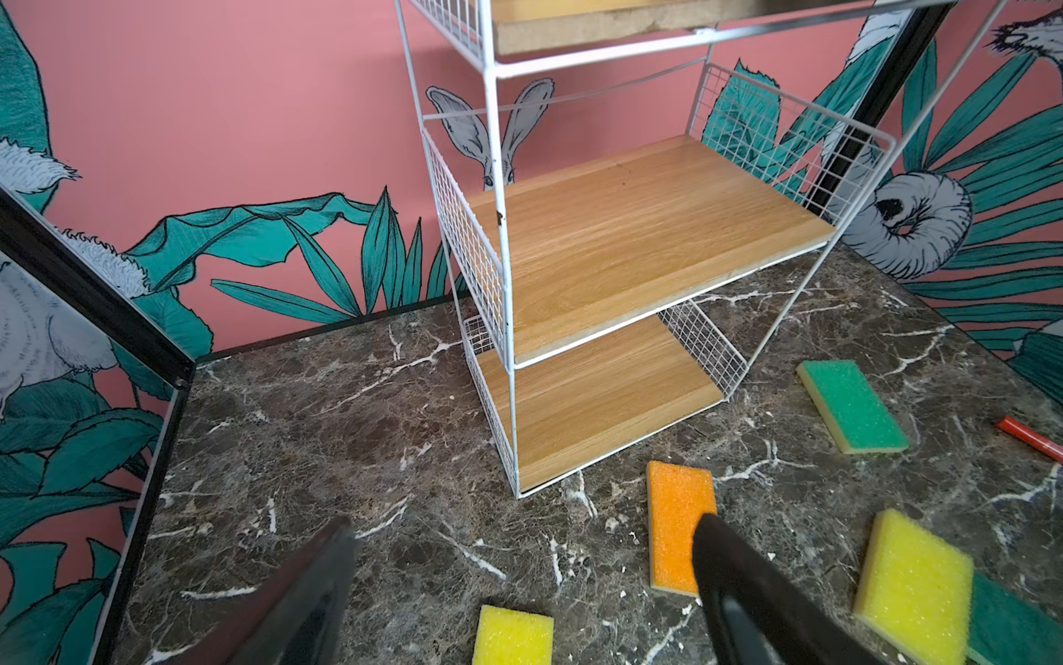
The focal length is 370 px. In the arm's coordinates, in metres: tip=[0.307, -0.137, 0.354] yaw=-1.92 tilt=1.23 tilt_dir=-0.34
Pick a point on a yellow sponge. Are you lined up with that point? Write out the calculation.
Yellow sponge: pixel (515, 635)
Where the gripper would land if lowered straight down: (524, 656)
Offset right in the picture ≈ -0.008 m
Offset up in the picture ≈ 0.012 m
Picture right, in the arm's axes = (cos(yaw), sin(yaw)) = (cos(-1.92), sin(-1.92)) = (-0.342, -0.940)
Picture up, in the arm's axes = (-sin(yaw), cos(yaw)) = (0.940, -0.342)
Move = offset right · picture right + offset up · picture up = -0.008 · (-0.342, -0.940) + 0.012 · (0.940, -0.342) = (0.014, 0.003) m
Target = tip + move = (0.307, -0.137) + (0.014, 0.003) = (0.321, -0.134) m
Distance to move = √(0.014² + 0.003²) = 0.014 m
Lined up (within 0.02 m)? 0.014 < 0.02, so yes
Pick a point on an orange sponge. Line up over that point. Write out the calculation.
Orange sponge: pixel (681, 492)
Where the gripper would land if lowered straight down: (524, 656)
Offset right in the picture ≈ 0.174 m
Offset up in the picture ≈ 0.126 m
Picture right, in the arm's axes = (cos(yaw), sin(yaw)) = (cos(-1.92), sin(-1.92)) = (-0.342, -0.940)
Picture up, in the arm's axes = (-sin(yaw), cos(yaw)) = (0.940, -0.342)
Move = offset right · picture right + offset up · picture up = 0.174 · (-0.342, -0.940) + 0.126 · (0.940, -0.342) = (0.059, -0.207) m
Target = tip + move = (0.307, -0.137) + (0.059, -0.207) = (0.366, -0.344) m
Distance to move = √(0.059² + (-0.207)²) = 0.215 m
Lined up before moving (within 0.02 m)? 0.215 ≥ 0.02, so no
